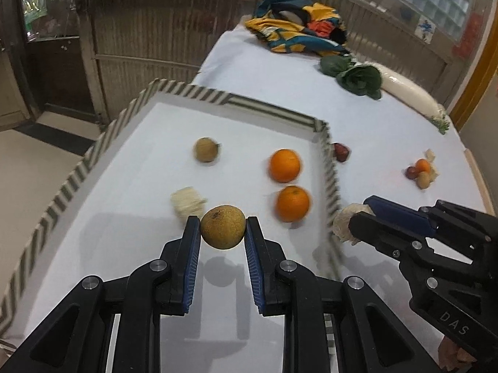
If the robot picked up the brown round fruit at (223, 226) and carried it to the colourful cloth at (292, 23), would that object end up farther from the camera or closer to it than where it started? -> Farther.
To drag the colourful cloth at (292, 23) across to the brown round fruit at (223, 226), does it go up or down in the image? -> Down.
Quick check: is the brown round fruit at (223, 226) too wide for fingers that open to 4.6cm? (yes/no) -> No.
